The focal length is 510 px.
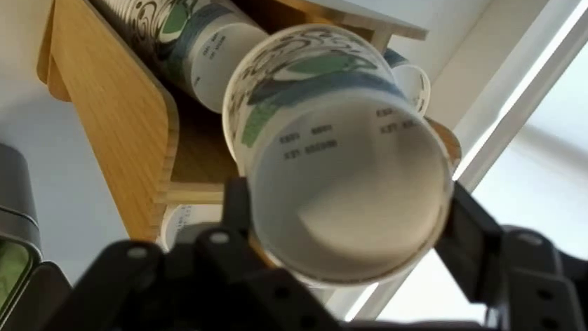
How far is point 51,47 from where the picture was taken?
61.3cm

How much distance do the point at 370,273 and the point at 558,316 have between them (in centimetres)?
6.5

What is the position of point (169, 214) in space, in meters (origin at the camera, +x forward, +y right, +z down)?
(0.318, -0.078, 0.031)

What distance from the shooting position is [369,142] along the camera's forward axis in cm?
15.0

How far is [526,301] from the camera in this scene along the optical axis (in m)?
0.098

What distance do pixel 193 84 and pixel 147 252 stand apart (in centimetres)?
20.9

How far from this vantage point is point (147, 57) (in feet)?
1.174

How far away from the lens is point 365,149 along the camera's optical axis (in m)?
0.150

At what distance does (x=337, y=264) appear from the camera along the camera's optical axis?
154 mm

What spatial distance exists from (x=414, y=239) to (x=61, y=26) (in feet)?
1.722

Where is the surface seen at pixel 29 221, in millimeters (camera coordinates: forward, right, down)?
(542, -290, 62)

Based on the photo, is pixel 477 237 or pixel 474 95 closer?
pixel 477 237

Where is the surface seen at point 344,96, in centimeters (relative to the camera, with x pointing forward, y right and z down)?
(14.8, 1.4, -2.0)

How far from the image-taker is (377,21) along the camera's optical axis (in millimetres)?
281

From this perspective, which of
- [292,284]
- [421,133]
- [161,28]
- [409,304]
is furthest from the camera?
[409,304]

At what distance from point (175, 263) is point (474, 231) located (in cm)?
7.8

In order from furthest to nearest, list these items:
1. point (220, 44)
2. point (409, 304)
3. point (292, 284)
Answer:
point (409, 304), point (220, 44), point (292, 284)

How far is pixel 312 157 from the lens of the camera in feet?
0.491

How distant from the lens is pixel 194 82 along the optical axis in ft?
1.008

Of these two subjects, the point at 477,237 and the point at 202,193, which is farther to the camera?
the point at 202,193

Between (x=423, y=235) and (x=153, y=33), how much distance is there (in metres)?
0.258

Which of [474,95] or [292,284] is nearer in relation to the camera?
[292,284]

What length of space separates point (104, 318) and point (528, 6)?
3.411 feet
